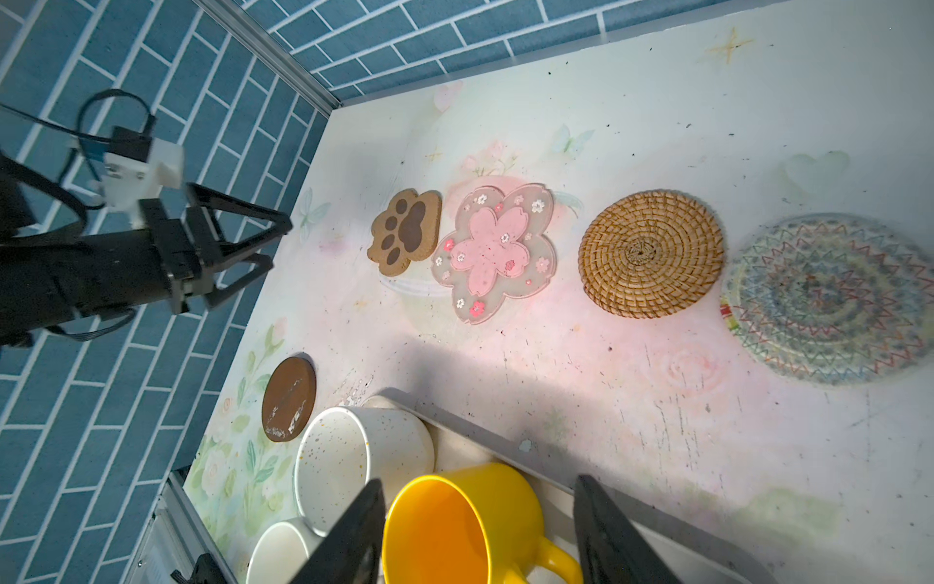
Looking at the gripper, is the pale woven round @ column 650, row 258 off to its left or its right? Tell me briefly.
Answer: right
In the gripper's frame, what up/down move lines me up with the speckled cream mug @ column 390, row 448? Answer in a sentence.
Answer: You'd move 13.0 cm down.
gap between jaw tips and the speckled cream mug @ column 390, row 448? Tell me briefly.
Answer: Close to 19.3 cm.
